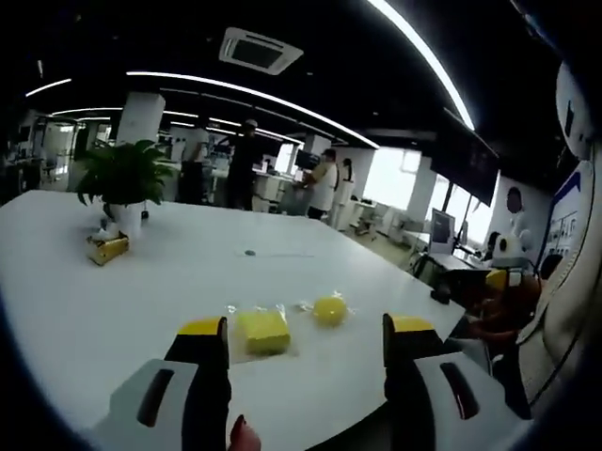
distance the round yellow silicone block at (329, 310) and the square yellow silicone block at (263, 331)
Approximately 7.0 inches
What's the range from the camera to the round yellow silicone block at (329, 310)?
Approximately 16.9 inches
Tell me whether the surface at (357, 319) is closer to the camera than the square yellow silicone block at (263, 331). Write 1 for yes and 0 for no.
0
I wonder if the surface at (418, 84) is further away from the camera than the surface at (372, 187). Write 1 for yes and 0 for no.
0
Estimate how far from the lens the surface at (249, 231) is.
Approximately 35.3 inches
Compute the norm of the vector from the surface at (418, 84) to the surface at (249, 231).
Approximately 125.8 inches
depth from camera for the surface at (176, 128)
Approximately 182.0 inches
Give me the depth of the surface at (373, 178).
Approximately 227.7 inches
